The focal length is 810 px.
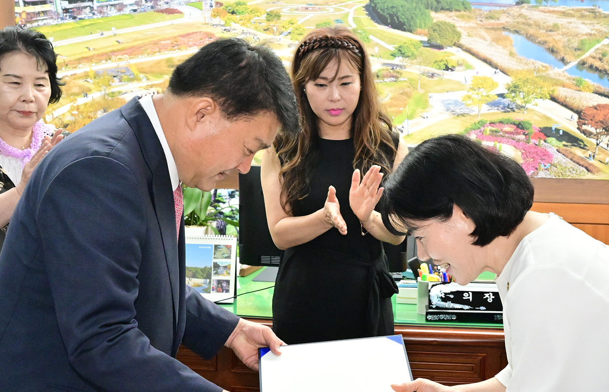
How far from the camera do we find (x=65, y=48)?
575 centimetres

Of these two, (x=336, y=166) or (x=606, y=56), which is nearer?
(x=336, y=166)

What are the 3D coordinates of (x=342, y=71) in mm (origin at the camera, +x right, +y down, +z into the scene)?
(126, -395, 2619)

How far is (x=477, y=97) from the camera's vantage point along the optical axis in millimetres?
5223

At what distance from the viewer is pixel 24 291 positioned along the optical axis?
4.91 ft

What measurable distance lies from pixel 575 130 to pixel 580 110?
0.42 ft

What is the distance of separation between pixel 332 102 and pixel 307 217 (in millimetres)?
381

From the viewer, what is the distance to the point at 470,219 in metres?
1.49

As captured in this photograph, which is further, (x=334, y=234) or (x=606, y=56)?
(x=606, y=56)

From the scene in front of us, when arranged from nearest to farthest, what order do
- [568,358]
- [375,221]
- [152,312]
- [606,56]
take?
1. [568,358]
2. [152,312]
3. [375,221]
4. [606,56]

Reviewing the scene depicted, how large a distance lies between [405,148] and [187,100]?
1293 millimetres

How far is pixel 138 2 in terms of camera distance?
223 inches

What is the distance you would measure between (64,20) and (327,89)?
3.64 m

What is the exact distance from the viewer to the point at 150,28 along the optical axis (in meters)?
5.67

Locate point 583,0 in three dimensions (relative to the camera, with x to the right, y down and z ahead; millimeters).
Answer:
(1762, -1236, 5067)

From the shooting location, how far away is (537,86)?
202 inches

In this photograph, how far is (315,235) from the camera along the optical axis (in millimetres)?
2577

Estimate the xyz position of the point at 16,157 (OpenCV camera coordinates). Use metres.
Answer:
(-0.88, -0.12, 2.60)

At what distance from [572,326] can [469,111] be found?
13.4 feet

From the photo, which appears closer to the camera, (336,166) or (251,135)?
(251,135)

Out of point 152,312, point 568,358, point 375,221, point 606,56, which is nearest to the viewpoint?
point 568,358

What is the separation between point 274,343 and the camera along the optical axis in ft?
7.02

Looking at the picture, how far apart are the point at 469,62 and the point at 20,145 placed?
130 inches
